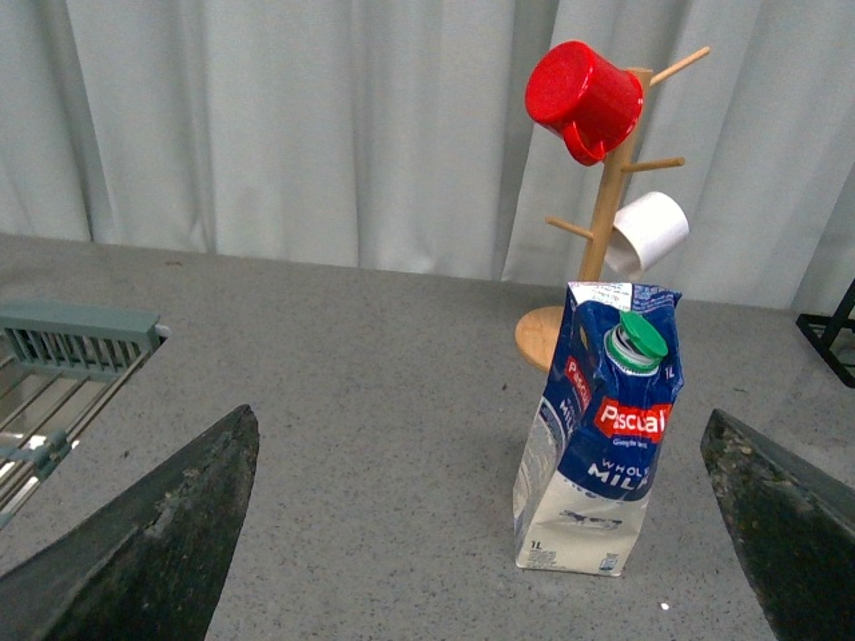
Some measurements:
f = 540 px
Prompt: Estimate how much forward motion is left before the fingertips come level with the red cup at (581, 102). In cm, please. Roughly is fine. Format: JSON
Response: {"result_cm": 35}

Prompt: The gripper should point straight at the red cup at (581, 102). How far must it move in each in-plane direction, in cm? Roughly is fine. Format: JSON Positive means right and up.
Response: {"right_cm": 11, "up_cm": 1}

